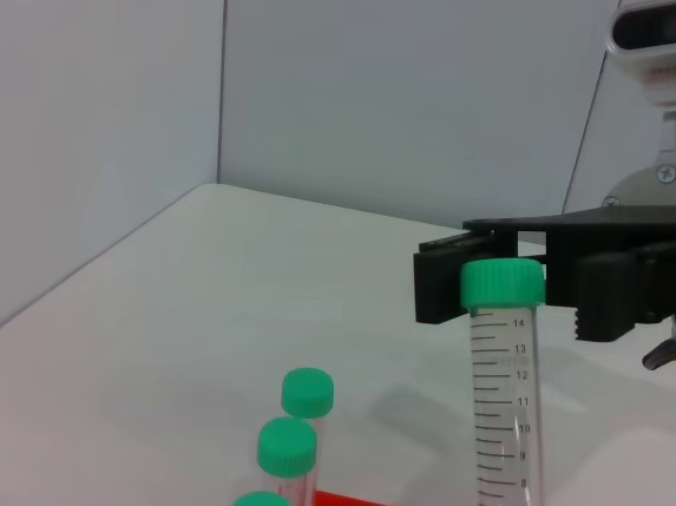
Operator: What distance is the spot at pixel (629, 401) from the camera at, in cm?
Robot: 51.7 centimetres
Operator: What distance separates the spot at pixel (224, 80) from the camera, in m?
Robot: 0.786 metres
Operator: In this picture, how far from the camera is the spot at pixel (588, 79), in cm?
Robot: 71.5 centimetres
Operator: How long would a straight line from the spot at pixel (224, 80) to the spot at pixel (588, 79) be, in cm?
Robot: 37.5 centimetres
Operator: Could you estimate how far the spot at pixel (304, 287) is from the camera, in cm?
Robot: 61.2 centimetres
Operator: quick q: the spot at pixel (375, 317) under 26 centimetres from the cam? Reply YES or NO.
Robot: NO
